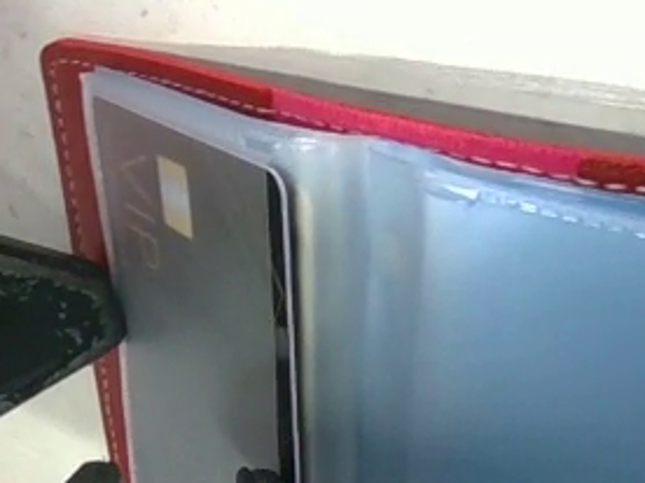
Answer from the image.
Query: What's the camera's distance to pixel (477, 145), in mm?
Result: 117 millimeters
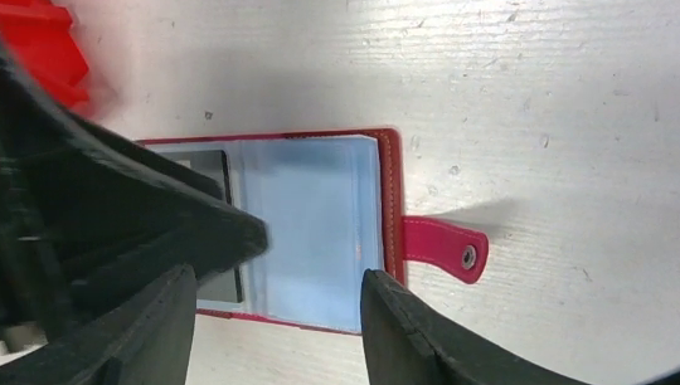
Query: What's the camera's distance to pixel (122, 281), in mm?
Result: 167 millimeters
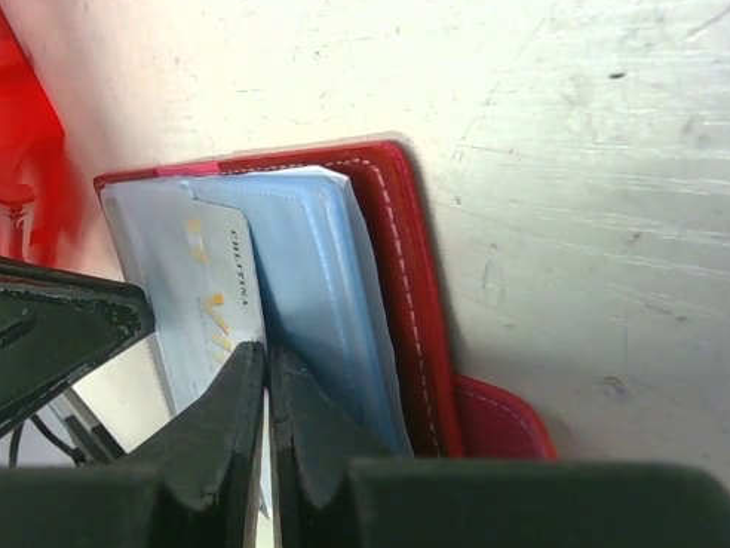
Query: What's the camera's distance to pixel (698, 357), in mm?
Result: 79 millimeters
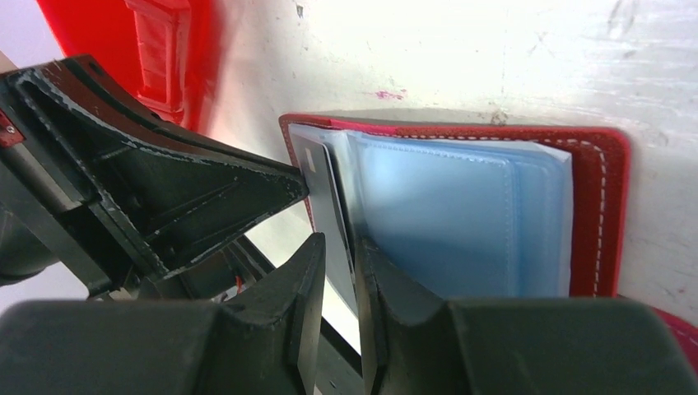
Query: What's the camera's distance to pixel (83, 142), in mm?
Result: 141 millimeters
